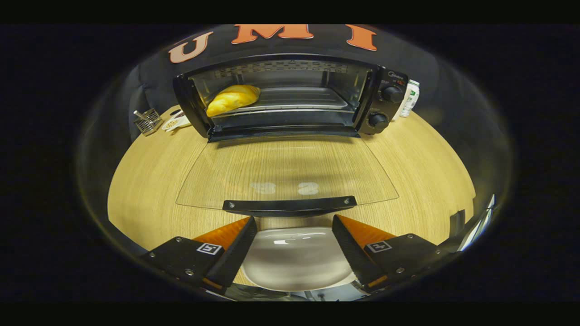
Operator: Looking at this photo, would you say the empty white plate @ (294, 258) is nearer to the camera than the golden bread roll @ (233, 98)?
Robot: yes
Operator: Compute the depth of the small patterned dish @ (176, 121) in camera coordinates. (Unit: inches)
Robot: 15
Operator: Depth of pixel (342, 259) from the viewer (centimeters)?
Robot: 15
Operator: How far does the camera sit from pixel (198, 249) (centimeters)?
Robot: 7
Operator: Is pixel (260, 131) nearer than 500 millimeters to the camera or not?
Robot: yes
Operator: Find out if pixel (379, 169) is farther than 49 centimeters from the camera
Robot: no
